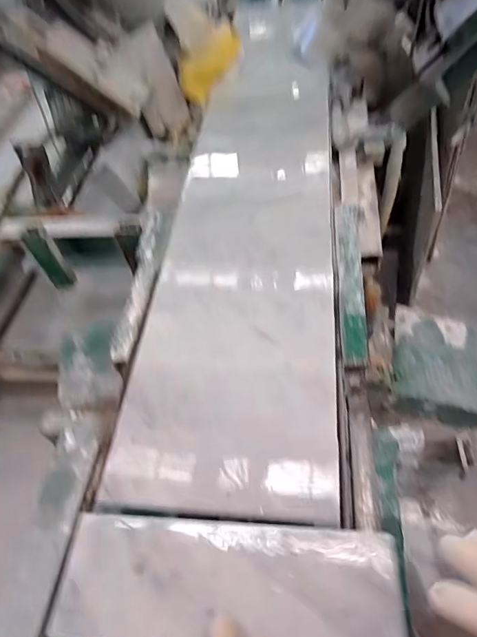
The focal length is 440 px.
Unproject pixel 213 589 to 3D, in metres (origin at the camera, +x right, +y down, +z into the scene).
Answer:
(-0.022, 0.246, 0.387)

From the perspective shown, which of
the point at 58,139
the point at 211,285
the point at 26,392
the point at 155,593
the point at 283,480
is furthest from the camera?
the point at 58,139

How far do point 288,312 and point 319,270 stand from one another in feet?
0.351

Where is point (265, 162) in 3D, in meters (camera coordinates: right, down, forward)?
(0.056, -0.326, 0.923)

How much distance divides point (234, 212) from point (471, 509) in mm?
970

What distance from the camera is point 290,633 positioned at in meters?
0.366

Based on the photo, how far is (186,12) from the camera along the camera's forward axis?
1.097 m

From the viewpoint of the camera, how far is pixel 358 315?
672 mm

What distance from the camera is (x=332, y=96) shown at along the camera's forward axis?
1077 mm

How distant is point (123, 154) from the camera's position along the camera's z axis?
1.055 m

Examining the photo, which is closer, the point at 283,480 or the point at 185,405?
the point at 283,480

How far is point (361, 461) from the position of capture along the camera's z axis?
1.755 feet

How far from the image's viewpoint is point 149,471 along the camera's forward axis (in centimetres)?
55.8

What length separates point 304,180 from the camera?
0.871 metres

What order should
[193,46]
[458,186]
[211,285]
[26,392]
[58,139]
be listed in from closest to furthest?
[211,285]
[193,46]
[26,392]
[458,186]
[58,139]

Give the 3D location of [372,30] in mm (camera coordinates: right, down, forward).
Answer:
(320, -685, 1055)

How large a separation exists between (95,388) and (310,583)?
85.7 cm

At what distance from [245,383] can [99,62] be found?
0.898m

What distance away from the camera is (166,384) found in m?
0.642

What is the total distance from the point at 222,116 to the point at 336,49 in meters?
0.360

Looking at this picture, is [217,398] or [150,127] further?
[150,127]

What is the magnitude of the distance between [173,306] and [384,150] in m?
0.603

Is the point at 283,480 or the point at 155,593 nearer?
the point at 155,593
